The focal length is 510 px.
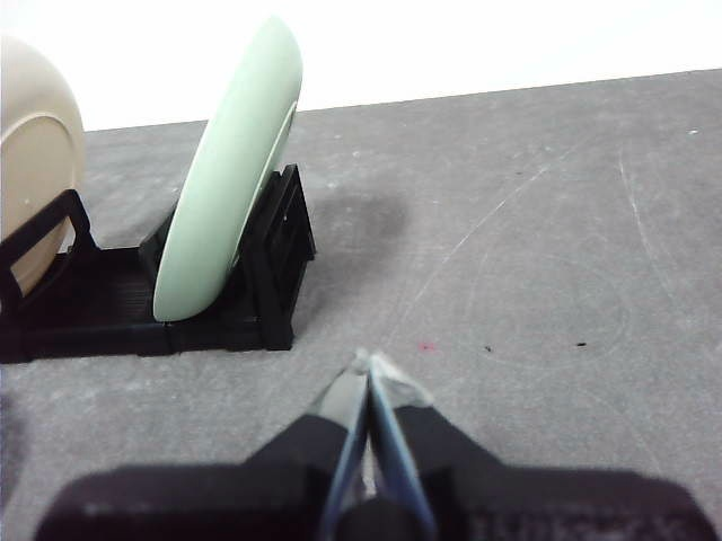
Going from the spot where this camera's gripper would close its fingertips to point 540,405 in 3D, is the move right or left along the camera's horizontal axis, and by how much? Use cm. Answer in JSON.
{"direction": "right", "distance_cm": 8.7}

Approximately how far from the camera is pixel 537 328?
12.11 inches

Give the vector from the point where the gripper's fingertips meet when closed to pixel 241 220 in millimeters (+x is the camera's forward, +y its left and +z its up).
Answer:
(122, 64, 50)

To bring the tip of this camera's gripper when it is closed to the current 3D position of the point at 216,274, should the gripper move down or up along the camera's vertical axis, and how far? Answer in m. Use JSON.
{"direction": "up", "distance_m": 0.023}

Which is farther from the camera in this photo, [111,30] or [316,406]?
[111,30]

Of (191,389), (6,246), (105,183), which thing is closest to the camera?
(191,389)

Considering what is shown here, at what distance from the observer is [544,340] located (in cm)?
29.9

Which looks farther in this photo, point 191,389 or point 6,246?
point 6,246

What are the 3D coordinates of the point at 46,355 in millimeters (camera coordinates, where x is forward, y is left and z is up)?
(338, 214, -58)

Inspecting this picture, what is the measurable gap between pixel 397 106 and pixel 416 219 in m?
0.333

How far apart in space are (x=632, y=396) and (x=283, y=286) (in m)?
0.206

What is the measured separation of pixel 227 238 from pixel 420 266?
16.7cm

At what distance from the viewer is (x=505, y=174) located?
492 mm

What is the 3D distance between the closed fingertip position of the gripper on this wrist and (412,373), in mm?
162

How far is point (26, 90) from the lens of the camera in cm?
30.2

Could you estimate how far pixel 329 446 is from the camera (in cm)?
8.4

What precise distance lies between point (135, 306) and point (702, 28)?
74.1cm

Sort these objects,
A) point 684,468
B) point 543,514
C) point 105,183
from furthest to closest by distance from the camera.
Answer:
point 105,183 > point 684,468 > point 543,514

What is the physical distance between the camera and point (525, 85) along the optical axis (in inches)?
28.02

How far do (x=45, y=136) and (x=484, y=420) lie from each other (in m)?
0.324

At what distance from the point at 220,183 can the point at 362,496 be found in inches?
6.00

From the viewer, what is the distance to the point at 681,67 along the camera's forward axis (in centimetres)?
68.1

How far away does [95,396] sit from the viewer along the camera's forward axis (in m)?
0.306

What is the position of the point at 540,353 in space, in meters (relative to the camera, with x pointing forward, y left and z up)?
(0.290, -0.097, -0.048)

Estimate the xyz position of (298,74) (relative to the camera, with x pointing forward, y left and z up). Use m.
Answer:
(0.283, 0.040, 0.108)

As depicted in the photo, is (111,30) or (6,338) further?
(111,30)

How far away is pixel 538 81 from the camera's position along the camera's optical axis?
0.708m
